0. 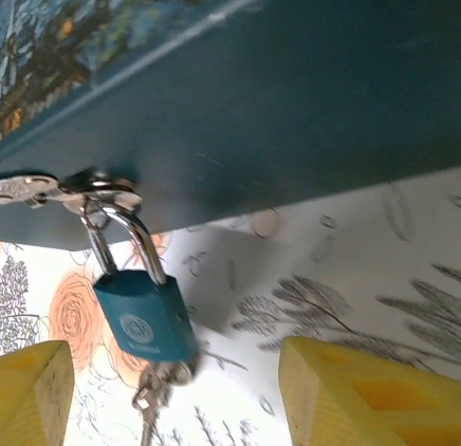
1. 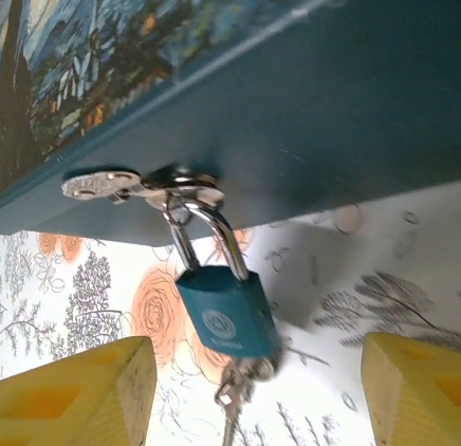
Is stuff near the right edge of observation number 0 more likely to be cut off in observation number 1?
yes

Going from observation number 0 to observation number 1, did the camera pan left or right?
left

